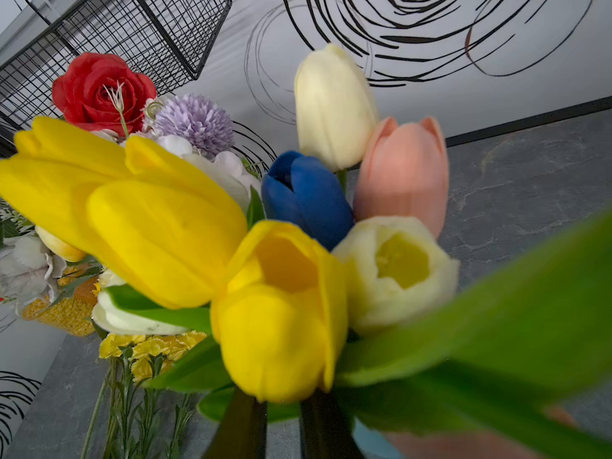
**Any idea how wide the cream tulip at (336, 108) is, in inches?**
1 inch

